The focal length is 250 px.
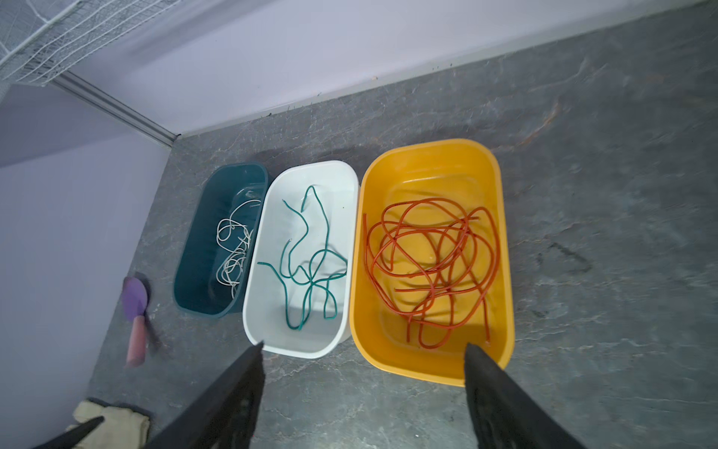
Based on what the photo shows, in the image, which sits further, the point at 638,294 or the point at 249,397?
the point at 638,294

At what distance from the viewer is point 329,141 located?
0.475 metres

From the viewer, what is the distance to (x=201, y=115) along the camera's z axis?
2.159 feet

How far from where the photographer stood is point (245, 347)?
0.409 meters

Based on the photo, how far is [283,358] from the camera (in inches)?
14.85

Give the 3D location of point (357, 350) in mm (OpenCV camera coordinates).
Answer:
(-8, 168, 337)

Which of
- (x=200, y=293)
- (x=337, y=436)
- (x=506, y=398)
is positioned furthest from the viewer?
(x=200, y=293)

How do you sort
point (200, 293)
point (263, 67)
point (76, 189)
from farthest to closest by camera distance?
point (76, 189), point (263, 67), point (200, 293)

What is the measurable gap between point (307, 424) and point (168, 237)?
50.5cm

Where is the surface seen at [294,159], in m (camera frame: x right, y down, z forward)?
(-0.136, -0.105, 0.499)

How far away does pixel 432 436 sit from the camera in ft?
0.910

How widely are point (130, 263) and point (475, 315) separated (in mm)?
778

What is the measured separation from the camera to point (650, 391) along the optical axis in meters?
0.225

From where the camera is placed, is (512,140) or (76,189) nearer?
(512,140)

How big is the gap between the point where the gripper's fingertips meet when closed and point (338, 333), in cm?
20.6

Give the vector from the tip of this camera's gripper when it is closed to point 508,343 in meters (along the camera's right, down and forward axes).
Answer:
(0.129, 0.055, 0.128)

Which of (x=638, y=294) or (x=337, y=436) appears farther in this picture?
(x=337, y=436)

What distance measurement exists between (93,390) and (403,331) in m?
0.689

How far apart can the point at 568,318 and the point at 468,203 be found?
15.5cm

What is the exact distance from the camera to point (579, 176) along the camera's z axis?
0.297 metres

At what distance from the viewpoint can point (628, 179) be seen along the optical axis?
27.8 centimetres

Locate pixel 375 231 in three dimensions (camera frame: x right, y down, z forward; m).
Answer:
(0.018, 0.020, 0.351)

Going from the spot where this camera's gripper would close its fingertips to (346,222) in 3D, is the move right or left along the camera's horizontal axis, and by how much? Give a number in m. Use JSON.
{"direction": "left", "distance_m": 0.026}

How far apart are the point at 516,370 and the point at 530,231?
0.475 ft

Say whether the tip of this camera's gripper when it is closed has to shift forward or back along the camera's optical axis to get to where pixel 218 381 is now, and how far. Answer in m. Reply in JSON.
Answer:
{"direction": "back", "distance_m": 0.017}

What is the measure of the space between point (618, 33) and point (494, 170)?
0.876 ft

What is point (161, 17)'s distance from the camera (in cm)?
43.7
